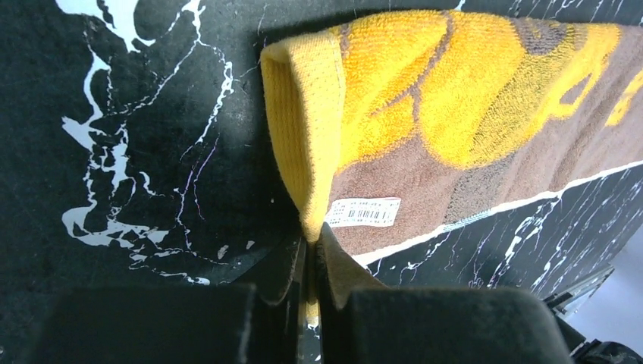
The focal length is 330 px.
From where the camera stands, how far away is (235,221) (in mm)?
130

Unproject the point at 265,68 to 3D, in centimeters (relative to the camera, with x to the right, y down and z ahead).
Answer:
(-1.6, -3.6, 10.2)

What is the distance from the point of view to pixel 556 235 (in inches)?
14.60

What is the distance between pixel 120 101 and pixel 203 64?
2.5cm

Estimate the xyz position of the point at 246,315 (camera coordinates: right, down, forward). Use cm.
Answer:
(-0.9, 1.7, 4.3)

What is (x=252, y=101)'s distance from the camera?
0.355 feet

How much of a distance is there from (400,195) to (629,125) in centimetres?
25.8

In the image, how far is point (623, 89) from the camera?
0.753 feet

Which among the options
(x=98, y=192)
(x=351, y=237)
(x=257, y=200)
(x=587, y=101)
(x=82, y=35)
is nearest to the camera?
(x=82, y=35)

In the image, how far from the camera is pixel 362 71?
0.109 metres

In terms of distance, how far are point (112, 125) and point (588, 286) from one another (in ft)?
2.905

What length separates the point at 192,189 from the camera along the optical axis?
11.4 cm

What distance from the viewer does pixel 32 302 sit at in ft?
0.345

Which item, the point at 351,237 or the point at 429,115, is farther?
the point at 351,237

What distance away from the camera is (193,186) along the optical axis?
0.113 meters

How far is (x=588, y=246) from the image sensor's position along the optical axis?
0.487 m

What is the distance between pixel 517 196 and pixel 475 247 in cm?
5.3

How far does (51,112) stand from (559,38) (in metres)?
0.205

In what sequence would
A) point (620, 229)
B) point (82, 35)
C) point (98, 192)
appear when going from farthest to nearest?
point (620, 229)
point (98, 192)
point (82, 35)

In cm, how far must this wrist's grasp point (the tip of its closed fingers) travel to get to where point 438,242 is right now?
12.0

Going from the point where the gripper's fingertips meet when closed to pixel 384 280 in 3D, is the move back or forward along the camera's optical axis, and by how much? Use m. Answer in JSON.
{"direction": "forward", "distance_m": 0.068}

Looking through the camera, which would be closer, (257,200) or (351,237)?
(257,200)

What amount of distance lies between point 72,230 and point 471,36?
0.513 feet

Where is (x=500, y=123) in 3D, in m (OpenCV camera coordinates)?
(0.098, -0.033, 0.174)

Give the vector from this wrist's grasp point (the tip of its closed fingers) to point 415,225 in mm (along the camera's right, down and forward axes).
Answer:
(60, 5, 42)

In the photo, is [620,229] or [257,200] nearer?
[257,200]

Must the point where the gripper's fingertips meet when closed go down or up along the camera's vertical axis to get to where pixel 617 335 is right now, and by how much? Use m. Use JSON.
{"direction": "down", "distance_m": 0.309}
